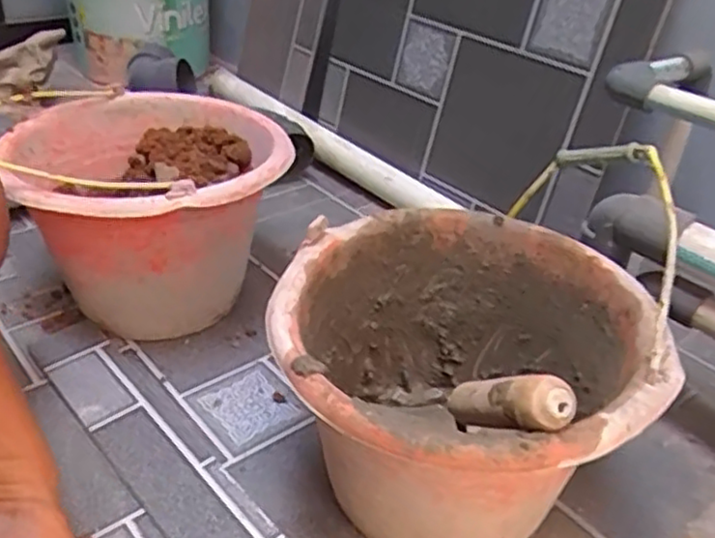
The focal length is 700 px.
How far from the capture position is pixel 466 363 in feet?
2.204

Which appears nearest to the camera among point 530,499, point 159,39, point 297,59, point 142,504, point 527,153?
point 530,499

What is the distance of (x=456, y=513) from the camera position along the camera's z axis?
47.3cm

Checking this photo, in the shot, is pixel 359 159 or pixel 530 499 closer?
pixel 530 499

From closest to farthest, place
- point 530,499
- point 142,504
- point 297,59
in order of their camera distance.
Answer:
point 530,499, point 142,504, point 297,59

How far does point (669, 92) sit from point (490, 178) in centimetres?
47.5

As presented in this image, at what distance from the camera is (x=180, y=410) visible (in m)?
0.659

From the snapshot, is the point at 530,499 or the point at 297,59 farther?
the point at 297,59

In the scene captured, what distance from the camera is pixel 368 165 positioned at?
1.041 metres

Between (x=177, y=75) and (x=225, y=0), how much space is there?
0.695 ft

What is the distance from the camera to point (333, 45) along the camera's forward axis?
1.119 m

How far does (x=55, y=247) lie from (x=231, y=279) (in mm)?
184

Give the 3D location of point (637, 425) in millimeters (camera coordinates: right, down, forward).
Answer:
(169, 95, 427)

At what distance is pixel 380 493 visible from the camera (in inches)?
19.17

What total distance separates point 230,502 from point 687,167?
52.7cm

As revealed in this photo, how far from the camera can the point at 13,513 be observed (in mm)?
398

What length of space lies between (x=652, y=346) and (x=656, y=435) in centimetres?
25.6

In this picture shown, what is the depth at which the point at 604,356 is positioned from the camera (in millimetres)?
561

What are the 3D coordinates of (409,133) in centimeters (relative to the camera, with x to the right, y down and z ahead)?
(7.8, -20.5, 106.9)

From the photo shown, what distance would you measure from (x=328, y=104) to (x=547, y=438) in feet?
2.734

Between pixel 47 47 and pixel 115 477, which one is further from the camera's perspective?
pixel 47 47

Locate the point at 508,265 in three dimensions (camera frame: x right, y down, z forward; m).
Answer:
(0.134, -0.003, 0.630)

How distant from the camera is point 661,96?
24.68 inches
